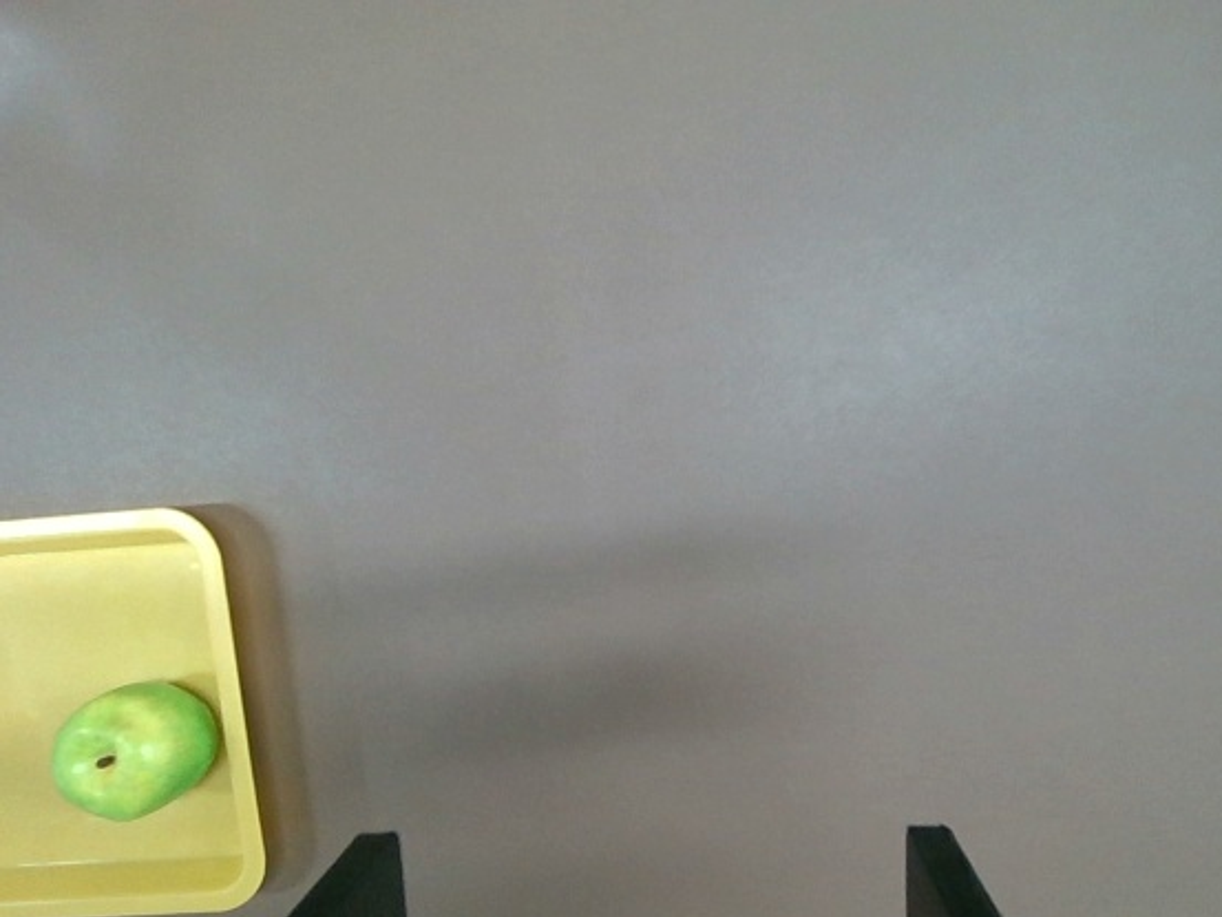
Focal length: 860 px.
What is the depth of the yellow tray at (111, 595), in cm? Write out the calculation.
Physical span ≈ 26.2 cm
Edges: (112, 513), (134, 913)
Apparent span = √((134 - 112)² + (913 - 513)²) = 401 px
Distance from the camera = focal length · physical span / apparent span = 860 · 26.2 / 401 = 56.2 cm
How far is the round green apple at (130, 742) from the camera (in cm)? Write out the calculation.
Physical span ≈ 7.6 cm
Edges: (106, 693), (162, 805)
Apparent span = √((162 - 106)² + (805 - 693)²) = 125 px
Distance from the camera = focal length · physical span / apparent span = 860 · 7.6 / 125 = 52.3 cm
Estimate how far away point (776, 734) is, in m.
0.54
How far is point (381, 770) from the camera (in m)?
0.56
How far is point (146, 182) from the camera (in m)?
0.53
